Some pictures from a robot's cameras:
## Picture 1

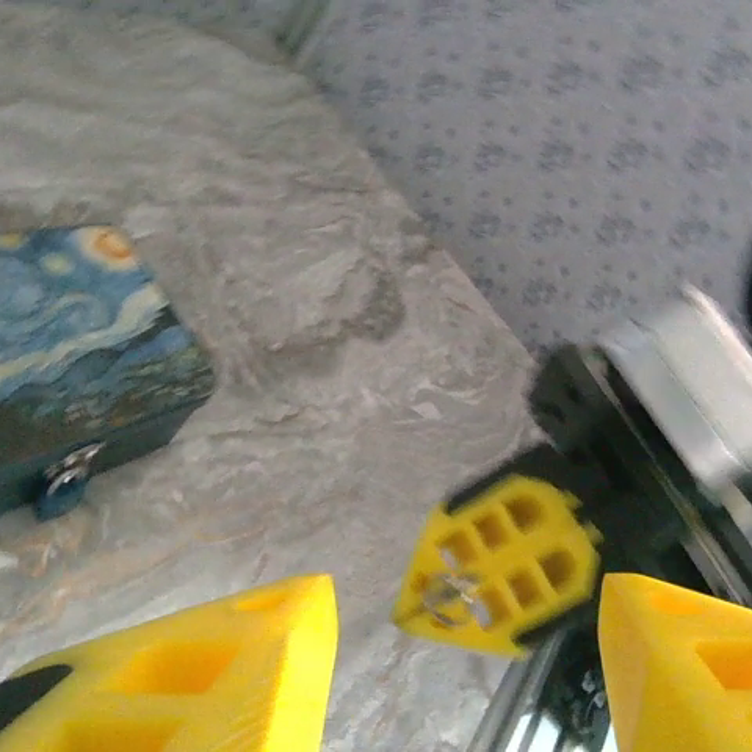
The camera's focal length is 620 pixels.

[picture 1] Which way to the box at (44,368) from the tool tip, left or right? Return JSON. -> {"value": "left"}
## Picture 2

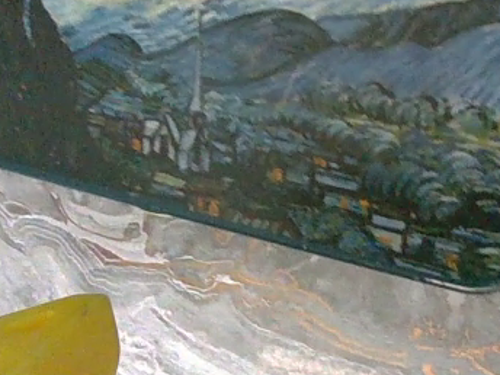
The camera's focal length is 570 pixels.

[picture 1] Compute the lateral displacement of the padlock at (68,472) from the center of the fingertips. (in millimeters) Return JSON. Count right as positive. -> {"right_mm": -210}
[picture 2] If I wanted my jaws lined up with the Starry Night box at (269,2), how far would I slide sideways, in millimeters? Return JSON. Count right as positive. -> {"right_mm": -13}
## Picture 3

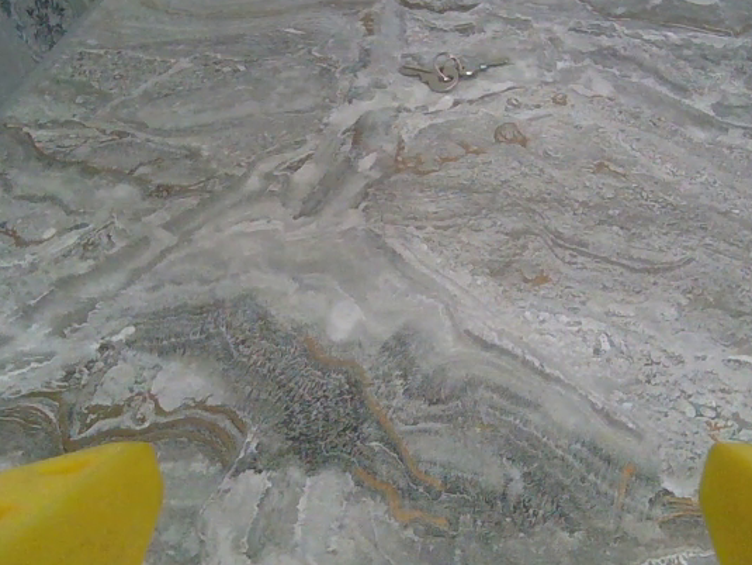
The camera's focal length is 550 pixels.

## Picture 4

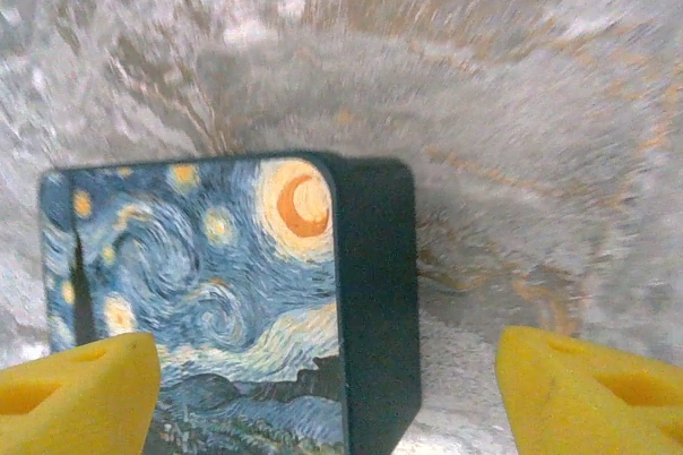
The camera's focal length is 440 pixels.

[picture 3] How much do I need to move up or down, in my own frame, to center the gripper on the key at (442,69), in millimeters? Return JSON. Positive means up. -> {"up_mm": 43}
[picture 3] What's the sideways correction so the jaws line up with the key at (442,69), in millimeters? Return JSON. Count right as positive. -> {"right_mm": 7}
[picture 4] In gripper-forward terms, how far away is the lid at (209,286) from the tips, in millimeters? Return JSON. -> {"value_mm": 63}
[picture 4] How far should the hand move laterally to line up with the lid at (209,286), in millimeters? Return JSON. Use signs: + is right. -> {"right_mm": -43}
